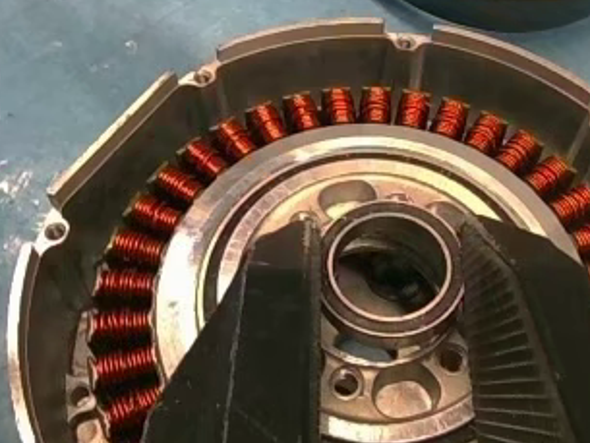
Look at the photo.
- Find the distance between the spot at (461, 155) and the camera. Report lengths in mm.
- 118 millimeters
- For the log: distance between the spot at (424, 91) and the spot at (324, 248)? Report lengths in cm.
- 4 centimeters
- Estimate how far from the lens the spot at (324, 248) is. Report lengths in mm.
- 103 millimeters
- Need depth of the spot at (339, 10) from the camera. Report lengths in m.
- 0.17 meters
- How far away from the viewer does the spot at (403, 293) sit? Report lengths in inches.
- 4 inches
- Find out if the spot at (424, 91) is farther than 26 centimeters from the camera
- no
